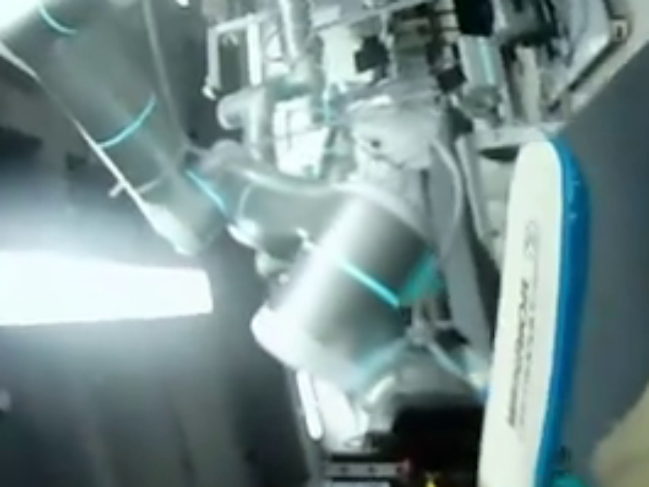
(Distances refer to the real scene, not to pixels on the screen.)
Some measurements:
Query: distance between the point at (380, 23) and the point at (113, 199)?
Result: I get 231.5 cm.
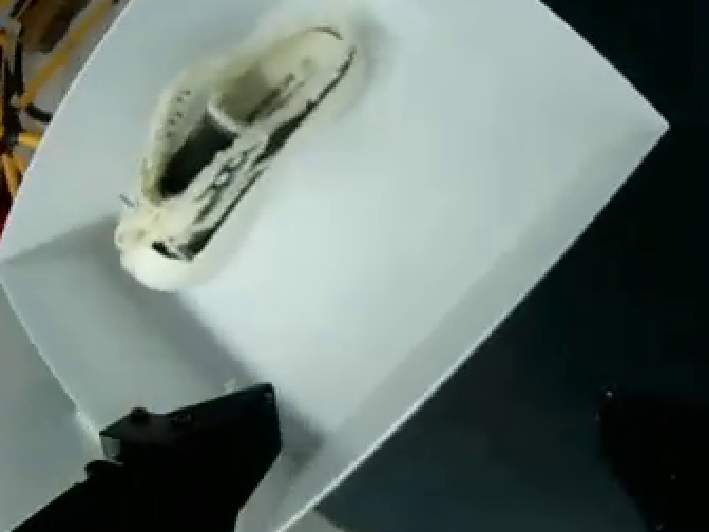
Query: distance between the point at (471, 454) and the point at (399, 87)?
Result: I get 31.2 cm.
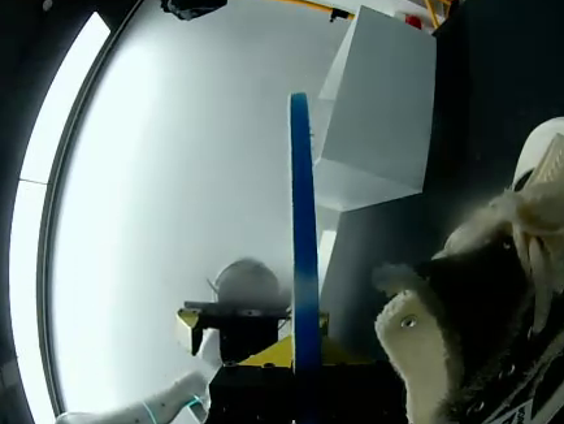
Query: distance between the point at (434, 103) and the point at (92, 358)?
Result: I get 231.0 cm.
